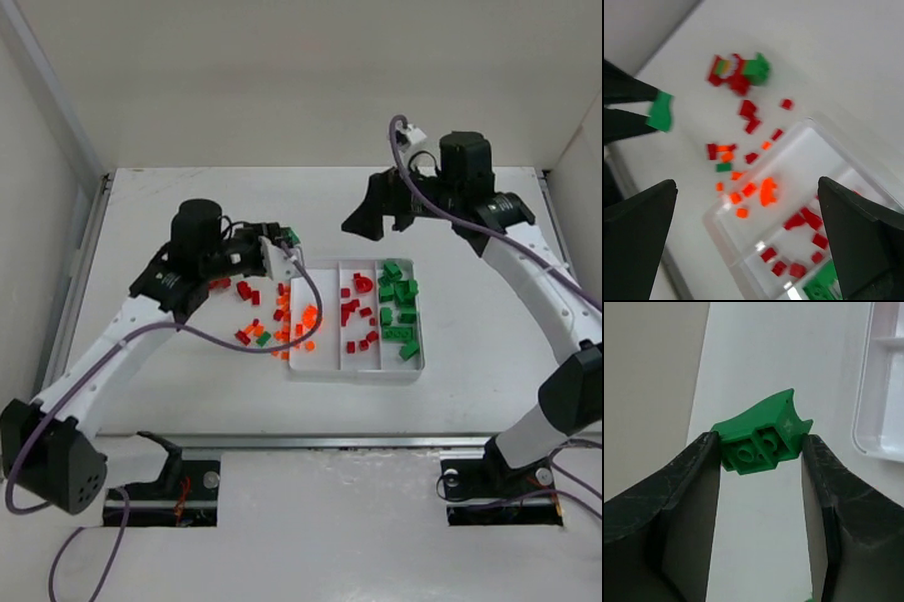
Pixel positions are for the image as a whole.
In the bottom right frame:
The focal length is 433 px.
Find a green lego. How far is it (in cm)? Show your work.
Location: (771, 419)
Opposite edges: (722, 458), (800, 418)
Size in pixels = sqrt((800 - 722)^2 + (458 - 418)^2) = 88 px
Physical size: about 3.0 cm
Depth = focal length * physical size / size in pixels = 433 * 3.0 / 88 = 14.8 cm
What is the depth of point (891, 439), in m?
0.403
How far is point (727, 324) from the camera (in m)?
0.614
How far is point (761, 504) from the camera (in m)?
0.511
